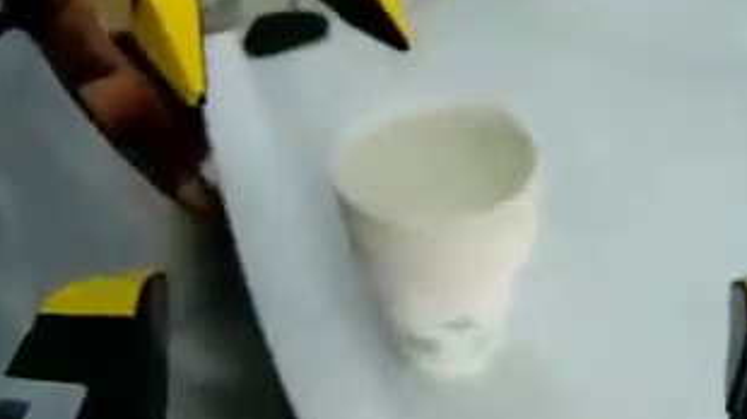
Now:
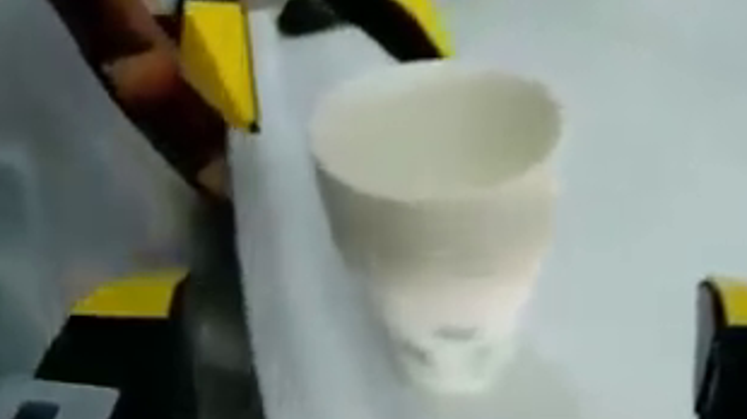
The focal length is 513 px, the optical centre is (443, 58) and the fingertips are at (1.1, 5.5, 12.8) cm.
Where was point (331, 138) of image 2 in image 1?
[343, 172]
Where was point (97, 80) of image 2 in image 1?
[75, 104]
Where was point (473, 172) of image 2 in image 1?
[465, 195]
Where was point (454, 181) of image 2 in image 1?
[449, 204]
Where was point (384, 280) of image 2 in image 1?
[393, 287]
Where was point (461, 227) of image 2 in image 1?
[460, 243]
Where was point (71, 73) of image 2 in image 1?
[59, 112]
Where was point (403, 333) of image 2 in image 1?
[410, 328]
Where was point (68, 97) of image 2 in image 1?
[54, 130]
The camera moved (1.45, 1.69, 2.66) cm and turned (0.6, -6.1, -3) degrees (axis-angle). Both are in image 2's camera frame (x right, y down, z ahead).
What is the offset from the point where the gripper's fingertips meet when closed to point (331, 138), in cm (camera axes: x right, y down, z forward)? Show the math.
Match in image 1: (343, 172)
Lens distortion: small
Without the rotation = (343, 172) rotated by (-0.6, 6.1, 3) degrees = (393, 172)
Parallax in x = 393 - 331 = 62 px
Pixels from centre = 393 - 443 = -50 px
Depth = (focal length * move right - pixels from centre * move ahead) / parallax = (513 * 1.45 - (-50) * 2.66) / 62 = (743.85 - (-133)) / 62 = 876.85 / 62 = 14.1 cm
Right of the camera: about -3.2 cm
Down from the camera: about 2.3 cm
Offset = (right, down, depth) - fingertips = (-3.2, 2.3, 14.1) - (1.1, 5.5, 12.8) = (-4.3, -3.2, 1.3) cm
Between the fingers? no
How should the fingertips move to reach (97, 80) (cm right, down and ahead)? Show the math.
Match in image 1: (75, 104)
Lens distortion: too large to triangulate
Depth: about 25.6 cm
Right of the camera: about -20.8 cm
Down from the camera: about 1.3 cm
Offset = (right, down, depth) - fingertips = (-20.8, 1.3, 25.6) - (1.1, 5.5, 12.8) = (-21.9, -4.2, 12.8) cm
Between the fingers? no
